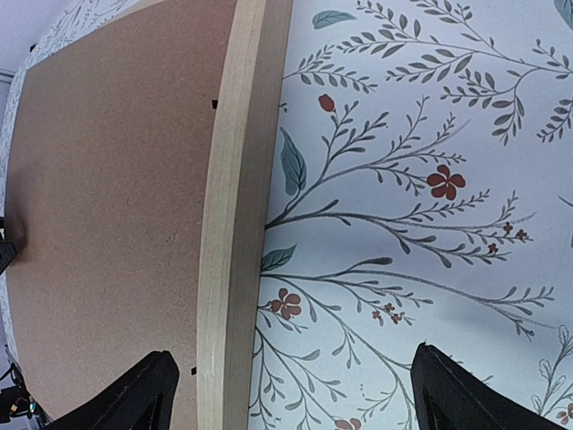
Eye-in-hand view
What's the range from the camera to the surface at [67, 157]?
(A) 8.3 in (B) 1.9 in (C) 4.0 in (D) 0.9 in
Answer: A
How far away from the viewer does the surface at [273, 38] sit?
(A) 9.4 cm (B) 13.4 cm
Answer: B
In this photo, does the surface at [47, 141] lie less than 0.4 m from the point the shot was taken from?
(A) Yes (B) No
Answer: A
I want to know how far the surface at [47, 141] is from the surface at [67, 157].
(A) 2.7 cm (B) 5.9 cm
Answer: B
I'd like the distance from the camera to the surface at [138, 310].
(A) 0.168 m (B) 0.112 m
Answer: A
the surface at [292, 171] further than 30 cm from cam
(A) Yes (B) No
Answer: B
